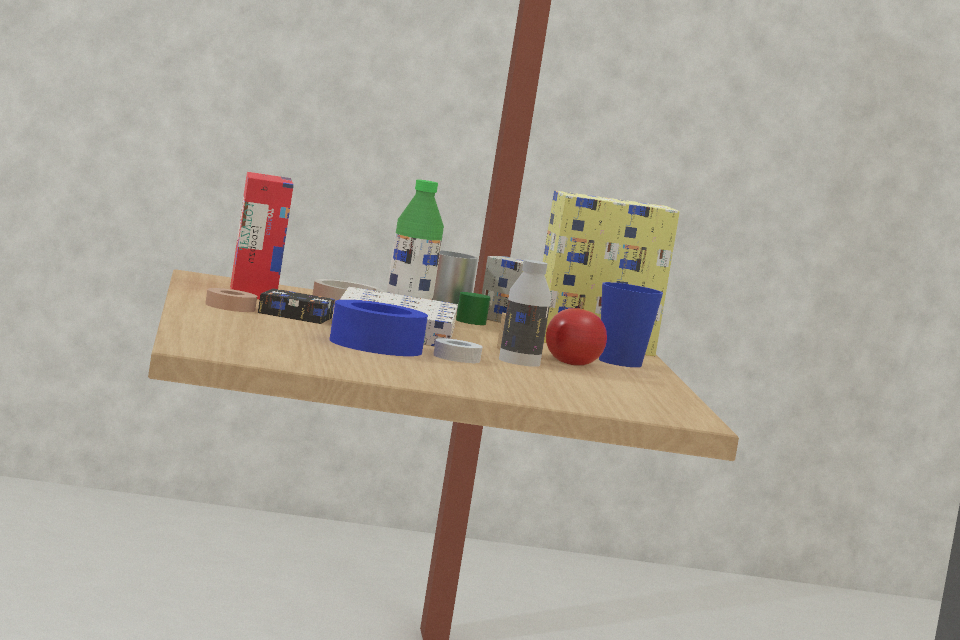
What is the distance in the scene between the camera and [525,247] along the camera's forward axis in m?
6.084

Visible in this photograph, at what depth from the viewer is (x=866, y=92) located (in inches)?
240.69

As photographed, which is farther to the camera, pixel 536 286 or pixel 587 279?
pixel 587 279

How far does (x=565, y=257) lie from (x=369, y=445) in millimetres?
2667

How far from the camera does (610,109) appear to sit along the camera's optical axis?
605.8 cm

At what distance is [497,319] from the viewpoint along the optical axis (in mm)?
3649

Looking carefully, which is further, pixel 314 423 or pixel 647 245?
pixel 314 423

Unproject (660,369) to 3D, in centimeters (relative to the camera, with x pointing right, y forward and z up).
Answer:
(23.6, 342.9, -6.5)

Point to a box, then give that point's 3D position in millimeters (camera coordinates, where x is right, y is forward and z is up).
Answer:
(606, 251), at (170, 3511, 92)

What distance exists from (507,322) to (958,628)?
1.782 meters

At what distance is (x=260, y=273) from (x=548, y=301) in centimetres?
43.6

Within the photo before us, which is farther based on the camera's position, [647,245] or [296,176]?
[296,176]

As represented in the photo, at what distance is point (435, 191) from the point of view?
11.542 feet

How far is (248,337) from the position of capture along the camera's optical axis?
3130 millimetres

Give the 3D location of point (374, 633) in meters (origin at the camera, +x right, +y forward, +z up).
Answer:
(-0.207, 5.139, -0.615)

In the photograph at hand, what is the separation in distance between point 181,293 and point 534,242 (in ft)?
8.897

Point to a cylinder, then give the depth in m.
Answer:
(473, 308), 3.580 m

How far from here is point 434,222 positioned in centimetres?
350.8

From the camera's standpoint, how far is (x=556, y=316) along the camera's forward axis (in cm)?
332.6
